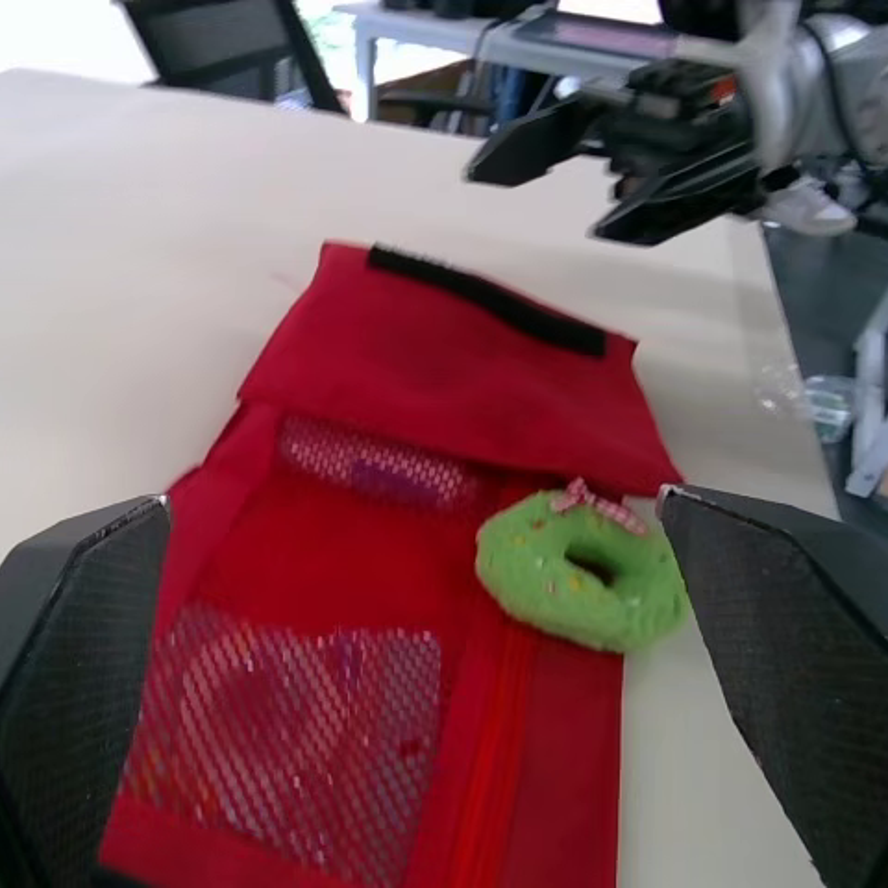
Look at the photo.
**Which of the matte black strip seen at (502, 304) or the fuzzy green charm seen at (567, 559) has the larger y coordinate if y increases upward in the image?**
The matte black strip.

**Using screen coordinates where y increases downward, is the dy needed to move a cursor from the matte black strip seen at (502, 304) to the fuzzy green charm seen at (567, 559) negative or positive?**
Positive.

